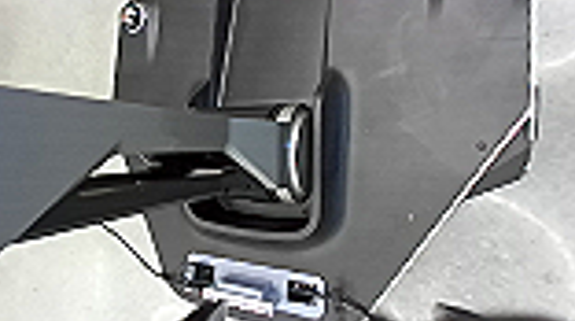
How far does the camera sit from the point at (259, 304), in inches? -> Close to 16.6 inches.
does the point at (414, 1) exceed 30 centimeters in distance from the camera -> yes
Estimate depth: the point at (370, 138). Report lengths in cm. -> Its depth is about 40.4 centimeters.
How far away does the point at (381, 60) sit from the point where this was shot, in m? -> It's 0.411 meters away.
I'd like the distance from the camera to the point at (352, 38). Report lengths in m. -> It's 0.428 meters away.
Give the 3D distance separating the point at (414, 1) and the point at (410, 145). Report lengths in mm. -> About 176 millimeters apart.
